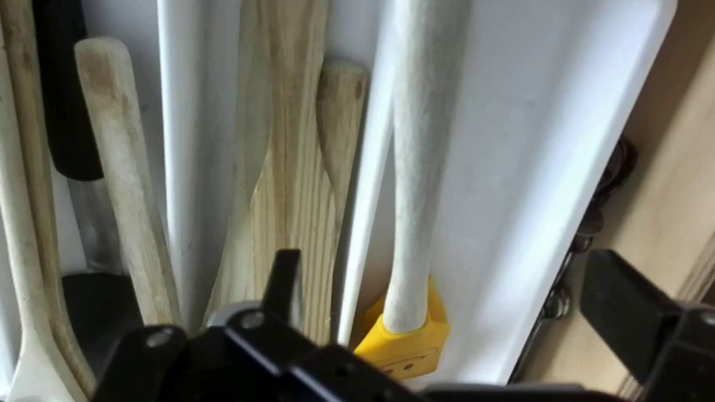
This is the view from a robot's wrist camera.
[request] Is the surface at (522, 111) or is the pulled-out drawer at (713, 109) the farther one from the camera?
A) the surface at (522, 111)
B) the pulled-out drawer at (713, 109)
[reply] A
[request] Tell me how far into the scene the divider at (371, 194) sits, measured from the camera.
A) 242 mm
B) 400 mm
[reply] A
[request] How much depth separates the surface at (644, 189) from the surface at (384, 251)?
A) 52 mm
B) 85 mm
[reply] A
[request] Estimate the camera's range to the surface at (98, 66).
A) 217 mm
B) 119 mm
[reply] A
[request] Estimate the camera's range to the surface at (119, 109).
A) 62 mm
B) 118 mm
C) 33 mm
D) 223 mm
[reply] D
